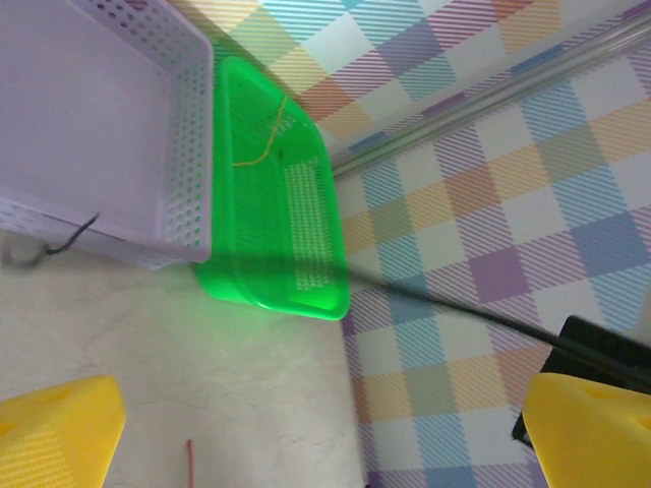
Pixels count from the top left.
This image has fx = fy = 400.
**Question:** I'm trying to tell which is farther from the camera, the surface at column 441, row 188 or the surface at column 585, row 308. Answer in JSON.
**Answer:** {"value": "surface at column 441, row 188"}

**Question:** I'd like the distance from the camera to the surface at column 406, row 357. Measure in m. Answer in JSON.
**Answer:** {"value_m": 0.782}

**Question:** Depth to the surface at column 161, row 225, please. Measure in m. Answer in JSON.
**Answer:** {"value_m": 0.478}

**Question:** Does the camera see the surface at column 397, row 206 at a greater distance than the surface at column 232, row 56? Answer in JSON.
**Answer:** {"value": true}

